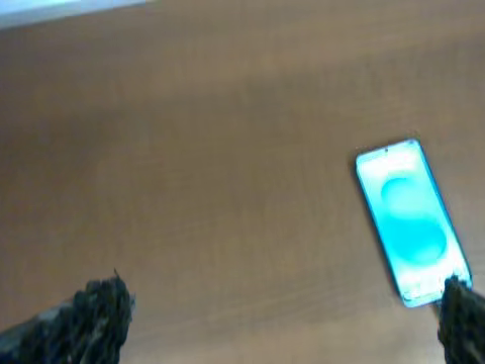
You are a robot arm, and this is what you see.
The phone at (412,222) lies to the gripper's right.
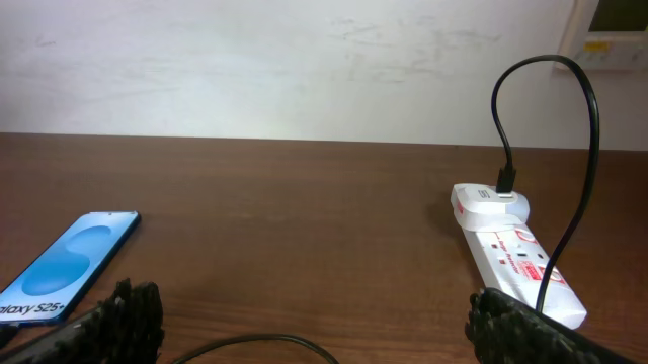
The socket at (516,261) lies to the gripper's right.
